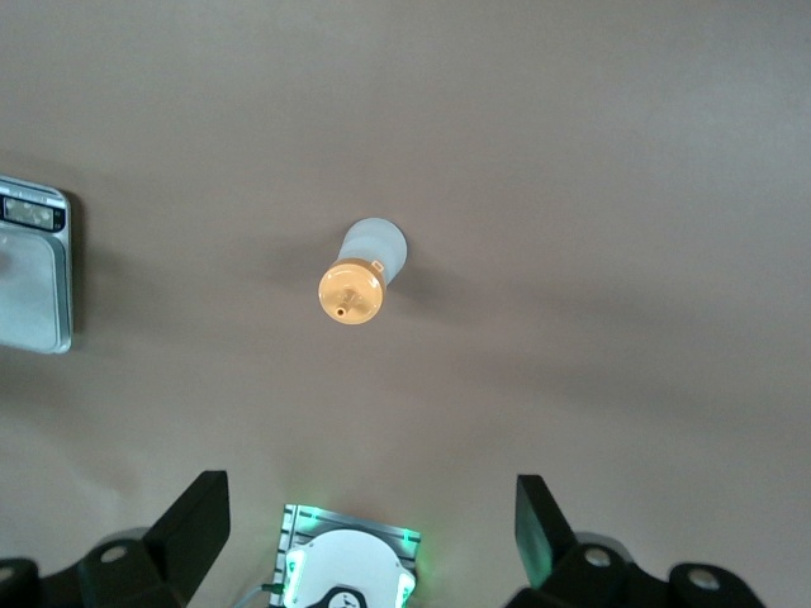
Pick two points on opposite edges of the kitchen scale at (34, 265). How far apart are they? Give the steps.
Actual size ≈ 19.6 cm
Edge pixels: (36, 185), (36, 351)
Size in pixels = 351 - 185 = 166 px
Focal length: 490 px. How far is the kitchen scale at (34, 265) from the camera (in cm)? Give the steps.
Distance from the camera = focal length · actual size / size in pixels = 490 · 19.6 / 166 = 57.9 cm
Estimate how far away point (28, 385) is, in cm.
64.4
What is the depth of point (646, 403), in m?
0.589
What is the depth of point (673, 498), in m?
0.634
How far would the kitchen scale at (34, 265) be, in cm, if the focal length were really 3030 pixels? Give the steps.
Distance from the camera = focal length · actual size / size in pixels = 3030 · 19.6 / 166 = 357.8 cm
